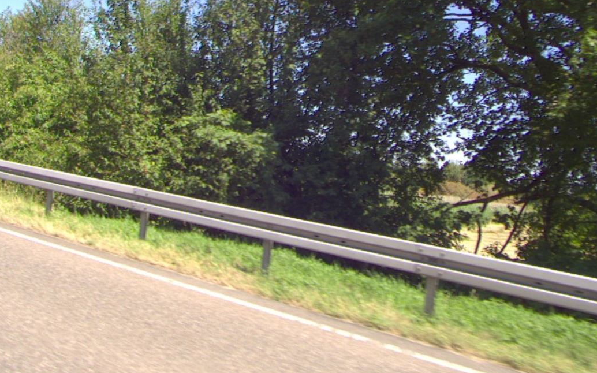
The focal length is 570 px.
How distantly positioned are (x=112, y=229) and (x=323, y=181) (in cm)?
360

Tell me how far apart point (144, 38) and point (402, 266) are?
25.9 feet

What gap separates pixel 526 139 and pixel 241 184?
285 inches

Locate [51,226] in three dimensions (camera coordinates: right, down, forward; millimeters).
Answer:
(-3468, 546, 7762)

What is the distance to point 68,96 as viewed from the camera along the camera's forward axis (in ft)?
40.6

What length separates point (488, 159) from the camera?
13.0 meters

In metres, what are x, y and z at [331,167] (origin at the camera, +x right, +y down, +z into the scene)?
(0.55, -0.34, 10.17)

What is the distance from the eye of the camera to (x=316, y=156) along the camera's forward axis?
10813 millimetres

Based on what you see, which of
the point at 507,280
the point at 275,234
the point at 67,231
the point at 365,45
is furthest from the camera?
the point at 365,45

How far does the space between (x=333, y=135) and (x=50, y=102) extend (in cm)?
785

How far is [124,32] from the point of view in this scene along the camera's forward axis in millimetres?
12262

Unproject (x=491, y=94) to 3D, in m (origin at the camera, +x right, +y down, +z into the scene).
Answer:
(5.61, -2.62, 17.14)

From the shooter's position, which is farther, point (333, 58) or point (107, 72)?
point (107, 72)

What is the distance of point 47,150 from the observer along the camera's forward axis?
11.6 meters

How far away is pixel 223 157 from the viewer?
10981 millimetres

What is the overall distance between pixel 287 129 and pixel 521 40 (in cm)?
507

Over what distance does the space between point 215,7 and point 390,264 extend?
22.7 feet

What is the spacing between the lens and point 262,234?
22.8ft

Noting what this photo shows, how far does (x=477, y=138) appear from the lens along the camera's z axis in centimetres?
1419

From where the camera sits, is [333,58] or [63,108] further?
[63,108]

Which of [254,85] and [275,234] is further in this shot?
[254,85]

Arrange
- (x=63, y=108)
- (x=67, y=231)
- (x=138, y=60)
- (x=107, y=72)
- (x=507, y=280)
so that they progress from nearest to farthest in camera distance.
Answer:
(x=507, y=280), (x=67, y=231), (x=138, y=60), (x=63, y=108), (x=107, y=72)

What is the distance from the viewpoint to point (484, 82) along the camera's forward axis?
56.7ft
